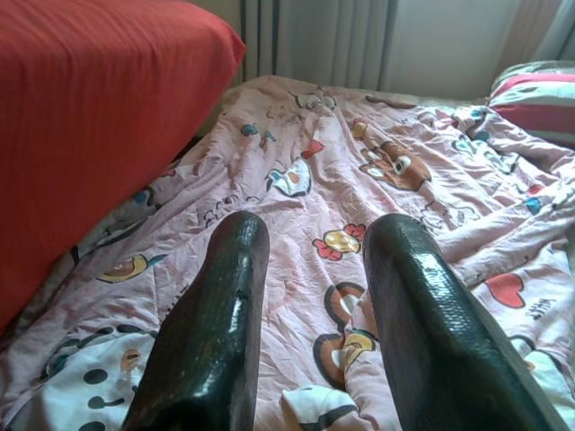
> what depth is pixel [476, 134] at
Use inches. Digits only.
40.3
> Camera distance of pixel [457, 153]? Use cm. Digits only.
93.8
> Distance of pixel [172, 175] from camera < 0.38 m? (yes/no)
No
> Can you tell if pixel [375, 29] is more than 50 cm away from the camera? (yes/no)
Yes
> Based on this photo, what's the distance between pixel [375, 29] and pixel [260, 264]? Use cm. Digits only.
145.2
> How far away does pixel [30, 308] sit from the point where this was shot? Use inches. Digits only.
19.5
